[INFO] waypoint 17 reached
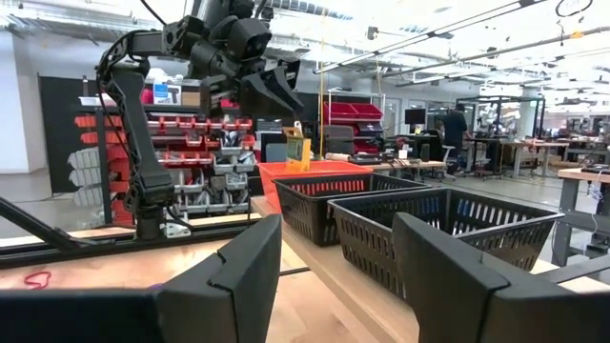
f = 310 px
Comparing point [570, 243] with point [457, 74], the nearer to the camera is point [570, 243].
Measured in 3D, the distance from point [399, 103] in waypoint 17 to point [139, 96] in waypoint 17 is 5.45 meters.
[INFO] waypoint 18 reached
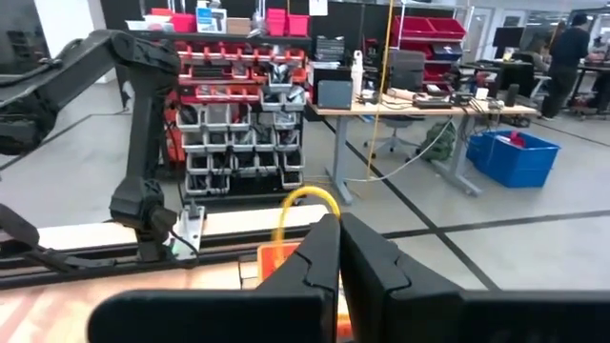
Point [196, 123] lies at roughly 2.04 meters from the camera.
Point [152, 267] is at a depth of 0.57 meters.
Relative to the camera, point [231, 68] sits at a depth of 2.02 meters.
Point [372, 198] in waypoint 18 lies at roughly 2.53 meters from the camera.
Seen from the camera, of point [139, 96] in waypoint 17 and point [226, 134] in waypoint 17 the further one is point [226, 134] in waypoint 17.
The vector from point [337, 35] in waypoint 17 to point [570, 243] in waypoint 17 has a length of 3.98 meters.
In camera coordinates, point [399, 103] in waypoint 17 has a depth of 5.59 meters.
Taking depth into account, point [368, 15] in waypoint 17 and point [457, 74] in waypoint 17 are 2.08 meters apart.
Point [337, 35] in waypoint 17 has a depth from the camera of 4.82 meters.
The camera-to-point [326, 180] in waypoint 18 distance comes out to 2.75 meters.
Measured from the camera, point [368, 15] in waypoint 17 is 4.46 meters away.
